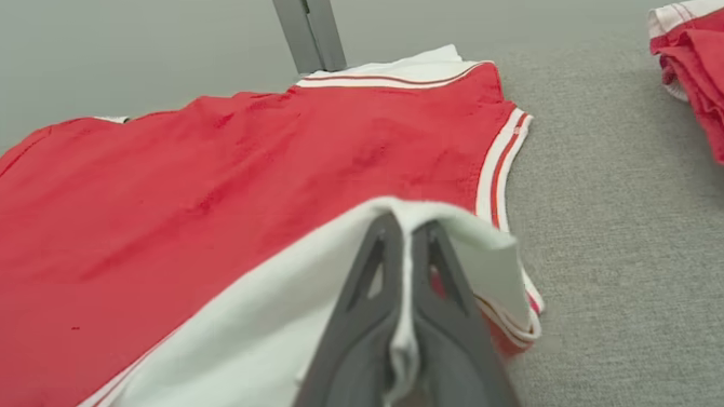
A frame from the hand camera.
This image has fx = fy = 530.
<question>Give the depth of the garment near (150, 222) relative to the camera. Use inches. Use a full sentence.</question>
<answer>Seen from the camera, the garment near (150, 222) lies at a depth of 12.8 inches.</answer>
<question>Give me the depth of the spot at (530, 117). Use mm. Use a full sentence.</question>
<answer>Looking through the camera, the spot at (530, 117) is about 325 millimetres away.</answer>
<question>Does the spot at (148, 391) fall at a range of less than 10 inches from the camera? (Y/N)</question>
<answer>Y</answer>
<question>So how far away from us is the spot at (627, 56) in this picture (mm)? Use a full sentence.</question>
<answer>The distance from the camera to the spot at (627, 56) is 386 millimetres.</answer>
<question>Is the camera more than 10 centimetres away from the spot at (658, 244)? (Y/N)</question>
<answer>Y</answer>
